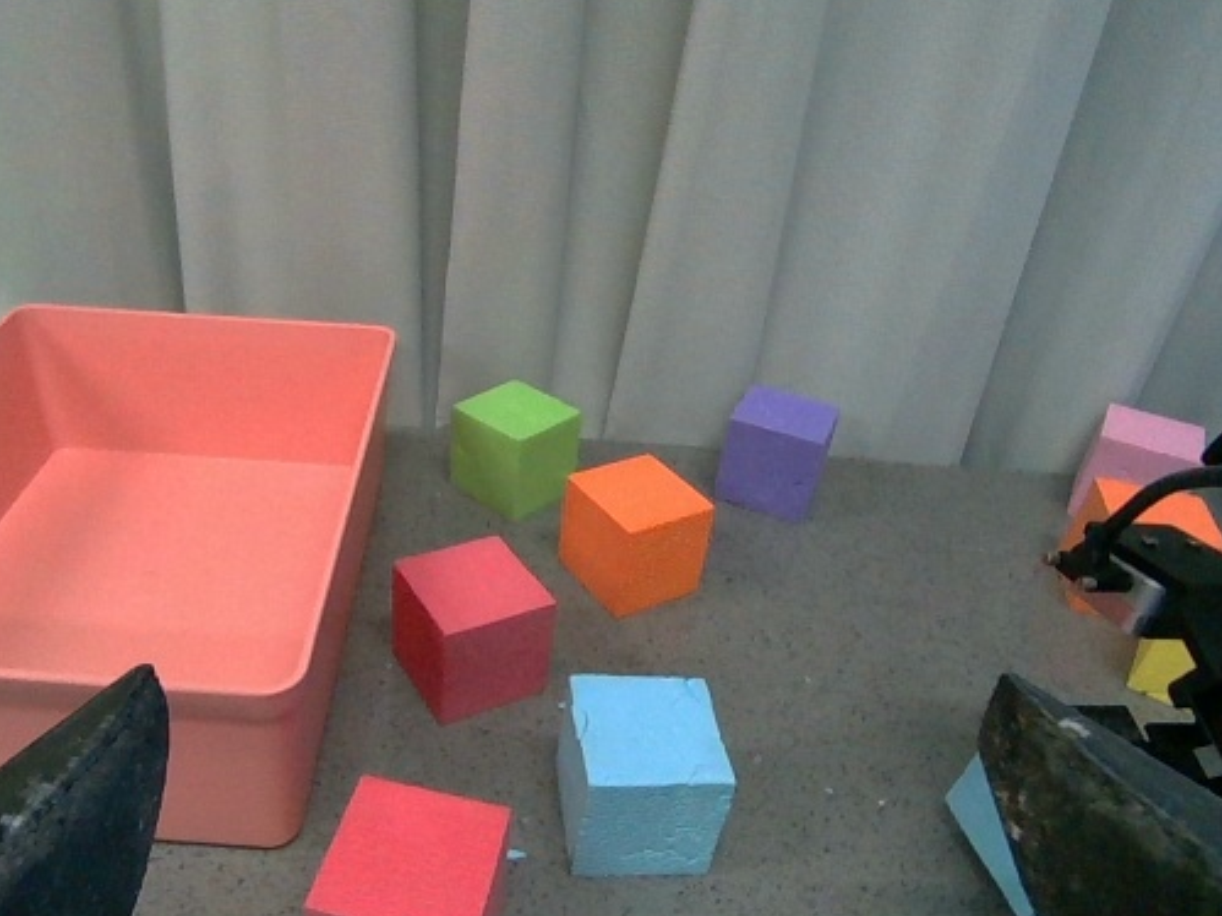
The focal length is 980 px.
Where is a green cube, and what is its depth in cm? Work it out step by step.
Position in the image: (515, 432)
Opposite edges: (482, 504), (538, 392)
Size in the image = √((538 − 482)² + (504 − 392)²) = 125 px
Physical size ≈ 8.3 cm
Distance from the camera = focal length × physical size / size in the image = 980 × 8.3 / 125 = 65.1 cm
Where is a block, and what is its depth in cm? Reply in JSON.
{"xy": [412, 878], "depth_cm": 34.0}
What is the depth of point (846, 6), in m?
0.571
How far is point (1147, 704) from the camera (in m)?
0.520
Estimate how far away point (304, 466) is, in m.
0.670
